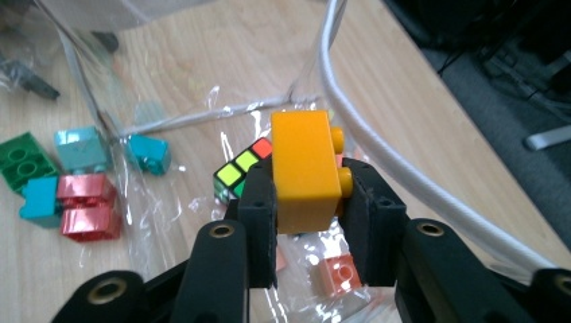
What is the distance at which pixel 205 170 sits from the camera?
0.29 m

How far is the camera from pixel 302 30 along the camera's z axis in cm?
41.2

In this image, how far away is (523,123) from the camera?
1.45 m

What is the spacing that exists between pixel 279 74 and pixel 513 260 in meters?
0.33

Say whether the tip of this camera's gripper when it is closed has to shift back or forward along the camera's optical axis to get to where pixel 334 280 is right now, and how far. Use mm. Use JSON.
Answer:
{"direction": "forward", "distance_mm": 135}

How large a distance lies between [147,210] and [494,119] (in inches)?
64.95

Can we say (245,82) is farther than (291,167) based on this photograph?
Yes

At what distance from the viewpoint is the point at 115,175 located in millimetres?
268

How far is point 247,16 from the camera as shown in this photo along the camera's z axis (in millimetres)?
400

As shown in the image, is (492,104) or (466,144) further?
(492,104)

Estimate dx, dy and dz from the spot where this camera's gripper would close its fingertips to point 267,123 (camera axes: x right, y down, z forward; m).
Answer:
(-0.029, -0.050, 0.217)

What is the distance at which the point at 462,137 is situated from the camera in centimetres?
38.8

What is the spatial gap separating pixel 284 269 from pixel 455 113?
1.055 ft

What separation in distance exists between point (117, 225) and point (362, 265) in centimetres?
23.3

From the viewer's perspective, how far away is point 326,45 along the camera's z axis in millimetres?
120

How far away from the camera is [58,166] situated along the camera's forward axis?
10.28 inches

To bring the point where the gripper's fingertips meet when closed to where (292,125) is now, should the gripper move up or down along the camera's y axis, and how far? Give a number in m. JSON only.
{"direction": "up", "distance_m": 0.018}

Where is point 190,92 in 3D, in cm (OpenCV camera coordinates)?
(-10.6, -7.8, 32.7)

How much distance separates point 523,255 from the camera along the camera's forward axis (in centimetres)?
7.5

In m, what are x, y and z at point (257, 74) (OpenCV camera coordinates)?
(-0.033, -0.106, 0.359)

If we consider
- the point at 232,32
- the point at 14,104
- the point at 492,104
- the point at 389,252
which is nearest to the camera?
the point at 389,252

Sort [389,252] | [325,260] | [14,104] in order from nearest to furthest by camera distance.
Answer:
[389,252]
[325,260]
[14,104]

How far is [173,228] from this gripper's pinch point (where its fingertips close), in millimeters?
190

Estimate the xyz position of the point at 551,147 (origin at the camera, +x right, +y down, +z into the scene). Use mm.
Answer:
(1292, -69, 1412)

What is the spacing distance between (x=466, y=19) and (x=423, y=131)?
1355 millimetres

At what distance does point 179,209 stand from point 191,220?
0.60 inches

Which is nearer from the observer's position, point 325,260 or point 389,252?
point 389,252
